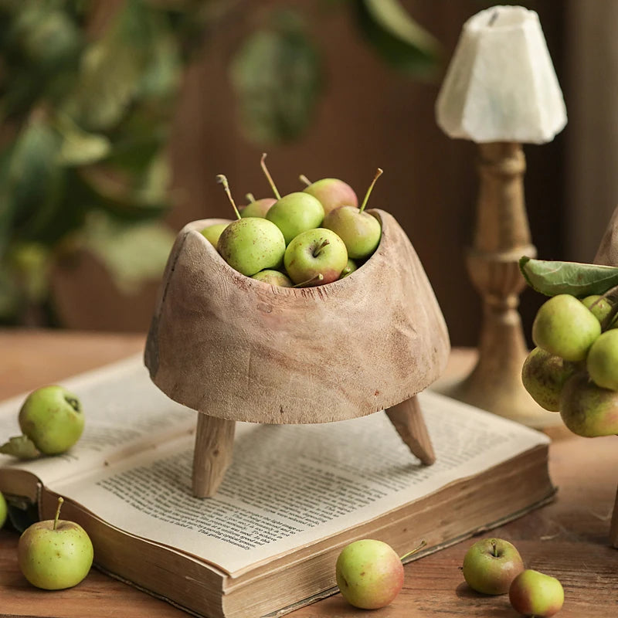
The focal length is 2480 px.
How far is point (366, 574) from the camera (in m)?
1.29
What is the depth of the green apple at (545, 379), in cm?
128.7
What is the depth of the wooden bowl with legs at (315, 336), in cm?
132.5
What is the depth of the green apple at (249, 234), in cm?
133.2
